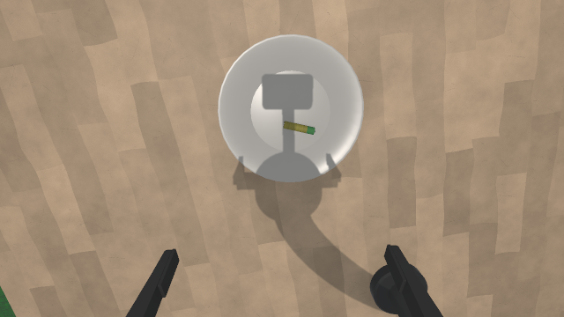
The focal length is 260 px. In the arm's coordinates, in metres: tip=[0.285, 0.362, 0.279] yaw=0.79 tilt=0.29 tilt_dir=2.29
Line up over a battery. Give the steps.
Battery: at (299, 128)
Where the gripper would land: (276, 146)
Gap right in the image ≈ 0.032 m
Gap up in the image ≈ 0.027 m
Image right, in the arm's axes = (cos(yaw), sin(yaw)) = (cos(0.79), sin(0.79)) = (0.704, 0.710)
Image up, in the arm's axes = (-sin(yaw), cos(yaw)) = (-0.710, 0.704)
Move = gap right × image right + gap up × image up = 0.032 × (0.704, 0.710) + 0.027 × (-0.710, 0.704) = (0.003, 0.042) m
New position = tip + move = (0.285, 0.362) + (0.003, 0.042) = (0.288, 0.404) m
Length of the move = √(0.003² + 0.042²) = 0.042 m
Lined up to begin with (within 0.02 m)? 0.042 ≥ 0.02, so no
